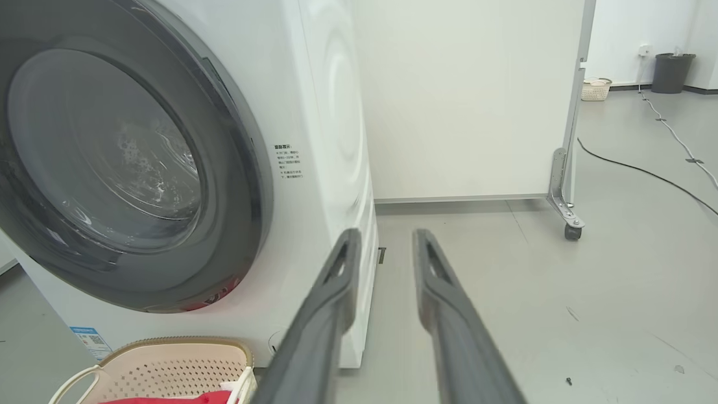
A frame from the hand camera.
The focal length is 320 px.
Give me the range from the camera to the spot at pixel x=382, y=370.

22.8 in

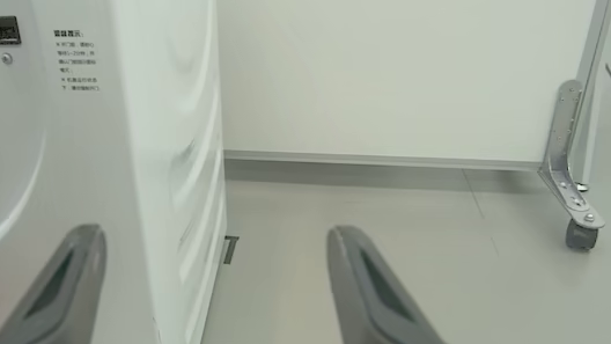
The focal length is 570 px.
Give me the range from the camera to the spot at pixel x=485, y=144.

41.4 in

